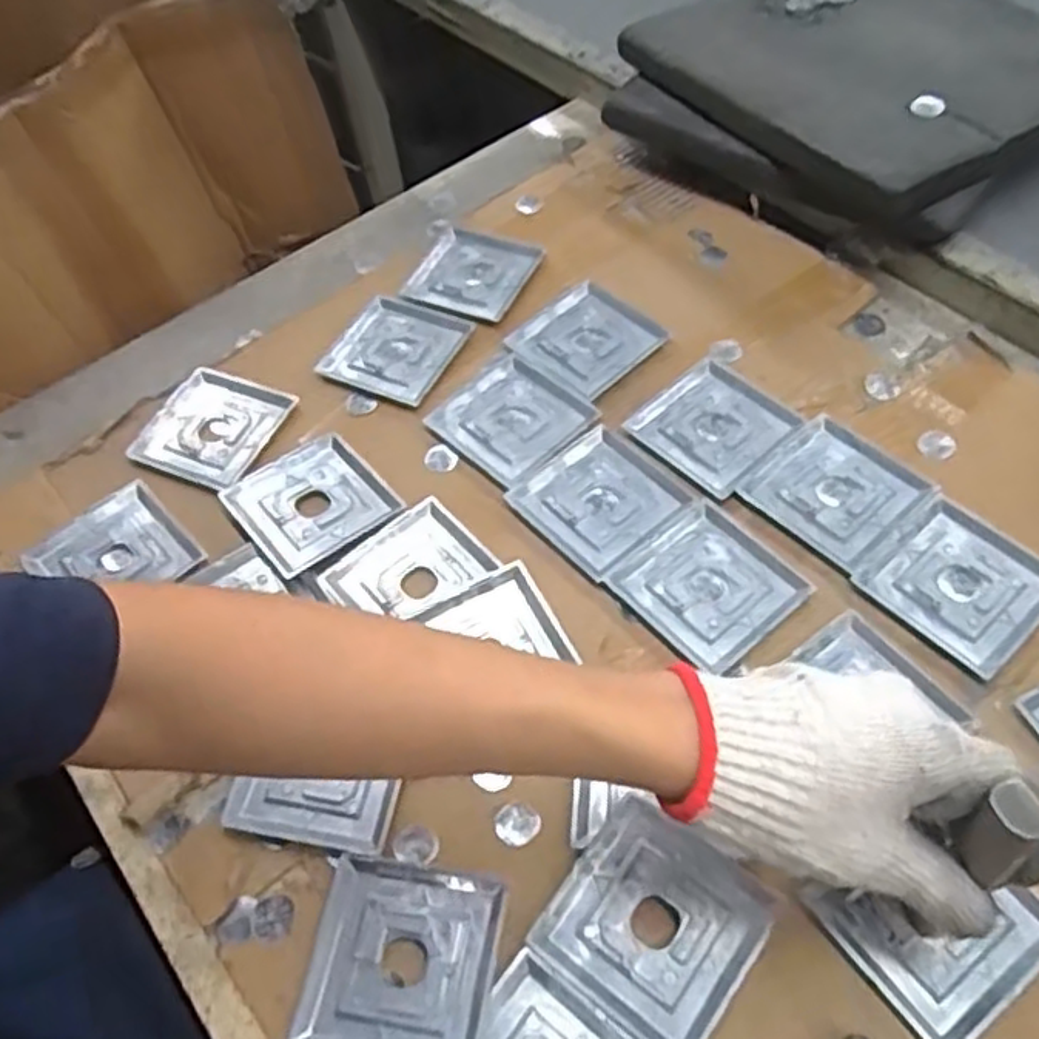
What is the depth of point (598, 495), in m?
0.58
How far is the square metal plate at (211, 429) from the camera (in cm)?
64.5
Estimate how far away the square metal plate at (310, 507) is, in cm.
59.6
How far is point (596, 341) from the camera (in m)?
0.66
